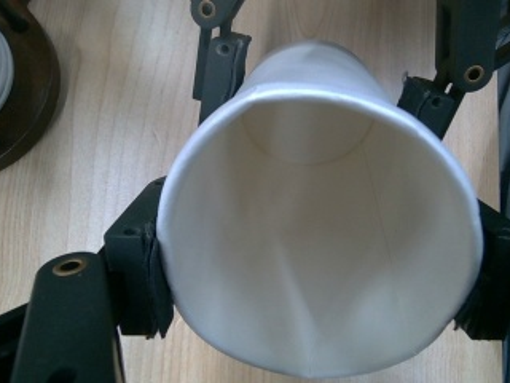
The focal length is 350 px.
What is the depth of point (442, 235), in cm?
7.5
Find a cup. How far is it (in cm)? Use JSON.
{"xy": [321, 227], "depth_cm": 11.6}
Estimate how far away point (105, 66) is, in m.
0.191
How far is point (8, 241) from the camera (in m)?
0.172
